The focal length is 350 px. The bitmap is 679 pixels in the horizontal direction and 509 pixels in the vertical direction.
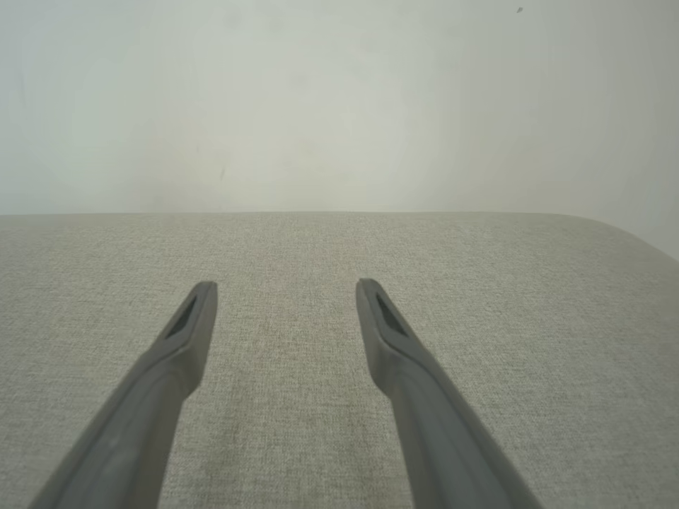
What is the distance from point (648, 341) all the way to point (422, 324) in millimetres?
137

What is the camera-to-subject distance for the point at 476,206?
21.43 inches

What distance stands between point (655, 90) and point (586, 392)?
504 mm

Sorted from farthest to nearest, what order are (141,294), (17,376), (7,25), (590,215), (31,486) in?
(590,215) → (7,25) → (141,294) → (17,376) → (31,486)

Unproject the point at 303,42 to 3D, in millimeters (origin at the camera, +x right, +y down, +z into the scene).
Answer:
(-44, -259, 438)

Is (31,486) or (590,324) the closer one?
(31,486)

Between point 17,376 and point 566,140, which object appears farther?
point 566,140

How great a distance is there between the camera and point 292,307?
0.215m

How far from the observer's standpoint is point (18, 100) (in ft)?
1.426

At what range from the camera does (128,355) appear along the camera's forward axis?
0.170m

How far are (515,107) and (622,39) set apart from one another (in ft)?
0.457

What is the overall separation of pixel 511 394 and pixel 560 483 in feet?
0.138

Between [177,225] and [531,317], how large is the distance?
0.300m

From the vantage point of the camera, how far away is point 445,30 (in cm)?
44.5

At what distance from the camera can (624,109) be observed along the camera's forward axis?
496 mm

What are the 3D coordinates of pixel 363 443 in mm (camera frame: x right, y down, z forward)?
(11, 81, 144)

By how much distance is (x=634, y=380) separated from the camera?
0.620ft

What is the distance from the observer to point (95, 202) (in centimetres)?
50.4

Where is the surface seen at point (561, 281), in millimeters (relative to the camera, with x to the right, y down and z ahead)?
(167, 21, 276)

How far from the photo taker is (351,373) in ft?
0.574

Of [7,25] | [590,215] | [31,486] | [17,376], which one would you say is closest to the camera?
[31,486]

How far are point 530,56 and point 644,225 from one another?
32.5 centimetres
